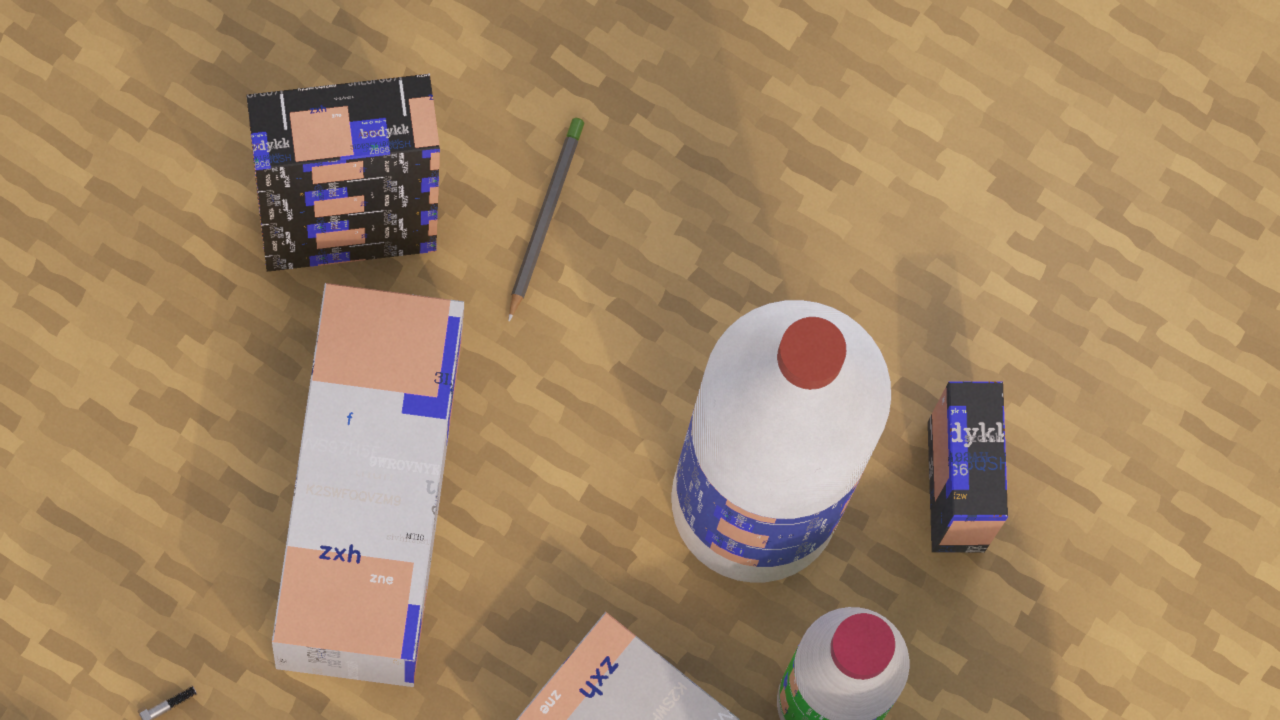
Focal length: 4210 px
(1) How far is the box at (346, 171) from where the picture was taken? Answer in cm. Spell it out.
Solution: two hundred five centimetres
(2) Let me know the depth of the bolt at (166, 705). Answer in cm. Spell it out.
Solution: two hundred fourteen centimetres
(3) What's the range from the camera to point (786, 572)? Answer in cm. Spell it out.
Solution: two hundred sixteen centimetres
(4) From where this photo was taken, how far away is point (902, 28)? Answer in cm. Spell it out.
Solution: two hundred twenty-six centimetres
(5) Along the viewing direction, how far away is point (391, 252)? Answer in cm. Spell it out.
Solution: two hundred twenty centimetres
